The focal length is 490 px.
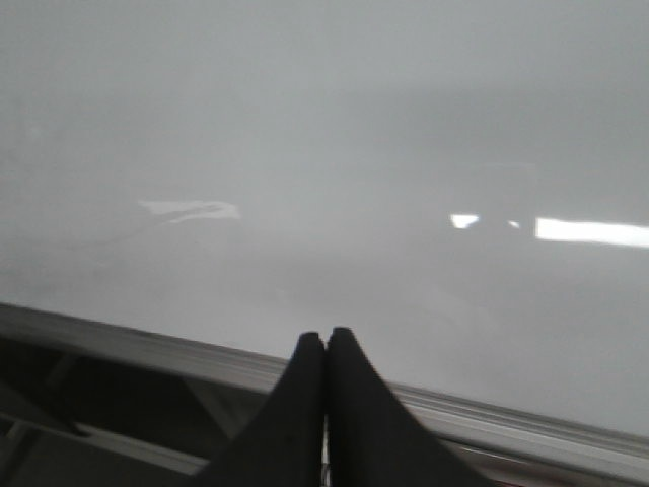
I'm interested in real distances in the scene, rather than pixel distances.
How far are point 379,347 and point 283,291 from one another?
56mm

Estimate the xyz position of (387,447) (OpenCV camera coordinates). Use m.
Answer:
(0.008, 0.030, 0.070)

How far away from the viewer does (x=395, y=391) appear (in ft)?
0.792

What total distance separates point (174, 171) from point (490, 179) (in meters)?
0.158

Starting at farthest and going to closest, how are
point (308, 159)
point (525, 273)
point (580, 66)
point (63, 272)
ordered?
point (63, 272) > point (308, 159) > point (525, 273) > point (580, 66)

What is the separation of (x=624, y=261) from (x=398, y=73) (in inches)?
4.86

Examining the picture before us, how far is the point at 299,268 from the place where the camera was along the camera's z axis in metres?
0.250

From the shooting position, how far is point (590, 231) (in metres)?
0.209

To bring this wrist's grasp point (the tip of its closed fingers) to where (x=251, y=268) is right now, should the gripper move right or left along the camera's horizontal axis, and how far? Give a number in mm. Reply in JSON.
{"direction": "left", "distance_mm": 40}

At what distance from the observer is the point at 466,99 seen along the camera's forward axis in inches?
8.40

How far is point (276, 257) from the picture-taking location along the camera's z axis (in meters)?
0.253

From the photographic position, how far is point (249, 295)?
261 mm

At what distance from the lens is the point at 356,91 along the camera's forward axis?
227mm

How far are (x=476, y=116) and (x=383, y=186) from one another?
5.0cm

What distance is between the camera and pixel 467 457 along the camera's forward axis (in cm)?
23.6

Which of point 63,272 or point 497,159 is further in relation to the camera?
point 63,272

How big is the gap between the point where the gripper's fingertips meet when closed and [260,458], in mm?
51

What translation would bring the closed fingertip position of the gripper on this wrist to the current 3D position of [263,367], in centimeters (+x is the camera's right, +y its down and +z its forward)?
(-3.6, 4.0, 14.9)

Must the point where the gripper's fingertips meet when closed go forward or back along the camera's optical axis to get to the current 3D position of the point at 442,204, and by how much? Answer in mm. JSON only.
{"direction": "forward", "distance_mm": 108}

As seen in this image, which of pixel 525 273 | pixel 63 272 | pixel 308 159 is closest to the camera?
pixel 525 273

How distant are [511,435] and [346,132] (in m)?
0.155

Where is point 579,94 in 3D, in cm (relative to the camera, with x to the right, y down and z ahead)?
(10.0, -5.5, 20.0)

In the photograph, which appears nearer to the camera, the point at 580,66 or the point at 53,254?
the point at 580,66

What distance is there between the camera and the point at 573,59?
198mm

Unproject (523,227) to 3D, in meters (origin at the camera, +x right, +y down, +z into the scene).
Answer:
(0.085, -0.002, 0.216)

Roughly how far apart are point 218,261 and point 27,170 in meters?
0.133

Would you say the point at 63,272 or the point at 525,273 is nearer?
the point at 525,273
